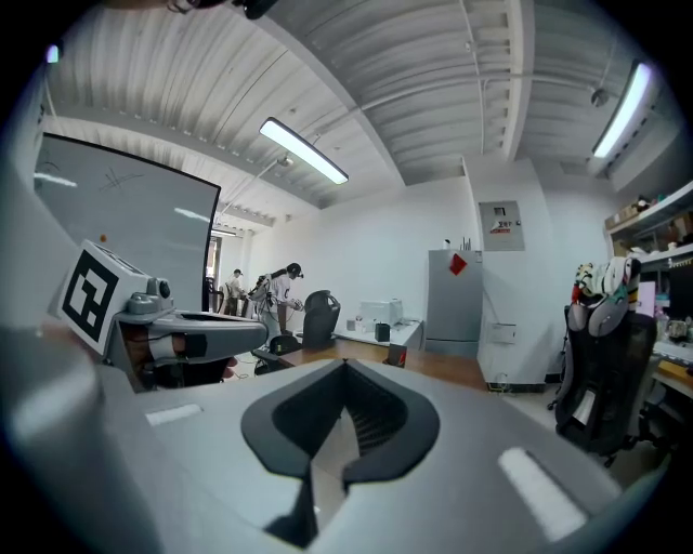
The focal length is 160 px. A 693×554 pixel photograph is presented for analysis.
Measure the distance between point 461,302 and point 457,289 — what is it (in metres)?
0.13

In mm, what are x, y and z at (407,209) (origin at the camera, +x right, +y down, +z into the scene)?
(868, -985, 2177)

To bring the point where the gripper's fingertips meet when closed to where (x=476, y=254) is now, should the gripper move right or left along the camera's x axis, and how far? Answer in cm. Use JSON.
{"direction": "right", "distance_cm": 119.7}

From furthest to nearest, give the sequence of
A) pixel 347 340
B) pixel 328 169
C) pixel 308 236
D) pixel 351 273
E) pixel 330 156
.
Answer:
pixel 308 236 > pixel 351 273 > pixel 330 156 > pixel 328 169 > pixel 347 340

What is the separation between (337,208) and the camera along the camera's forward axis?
2859 mm

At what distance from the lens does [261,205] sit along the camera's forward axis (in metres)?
3.11

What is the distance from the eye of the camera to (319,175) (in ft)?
7.54

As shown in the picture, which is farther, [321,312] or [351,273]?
[351,273]

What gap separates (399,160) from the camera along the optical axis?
1.96m

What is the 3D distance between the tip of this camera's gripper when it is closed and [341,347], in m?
1.03

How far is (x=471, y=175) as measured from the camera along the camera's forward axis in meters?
1.55

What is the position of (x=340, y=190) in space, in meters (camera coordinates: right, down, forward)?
(-0.123, -1.516, 2.656)

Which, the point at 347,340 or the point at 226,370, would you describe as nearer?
the point at 226,370

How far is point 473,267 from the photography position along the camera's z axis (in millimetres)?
1272

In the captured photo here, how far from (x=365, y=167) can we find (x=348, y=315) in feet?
7.39

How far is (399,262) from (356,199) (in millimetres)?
1347

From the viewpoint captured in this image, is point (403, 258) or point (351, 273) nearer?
point (403, 258)

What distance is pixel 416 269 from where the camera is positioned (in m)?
2.06

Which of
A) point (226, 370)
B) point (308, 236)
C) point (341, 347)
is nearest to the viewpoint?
point (226, 370)

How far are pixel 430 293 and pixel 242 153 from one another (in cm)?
295.2

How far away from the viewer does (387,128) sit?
4.794 feet

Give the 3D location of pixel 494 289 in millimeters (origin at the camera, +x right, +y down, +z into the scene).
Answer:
(1577, 130, 1403)

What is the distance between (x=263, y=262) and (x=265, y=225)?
0.97 metres

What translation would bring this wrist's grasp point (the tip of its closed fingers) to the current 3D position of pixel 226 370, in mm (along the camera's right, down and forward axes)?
(-128, 52, 37)

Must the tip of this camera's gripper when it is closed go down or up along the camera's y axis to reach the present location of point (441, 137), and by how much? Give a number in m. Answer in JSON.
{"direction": "up", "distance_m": 1.745}

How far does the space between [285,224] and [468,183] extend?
3664mm

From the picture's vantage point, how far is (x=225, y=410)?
0.05 m
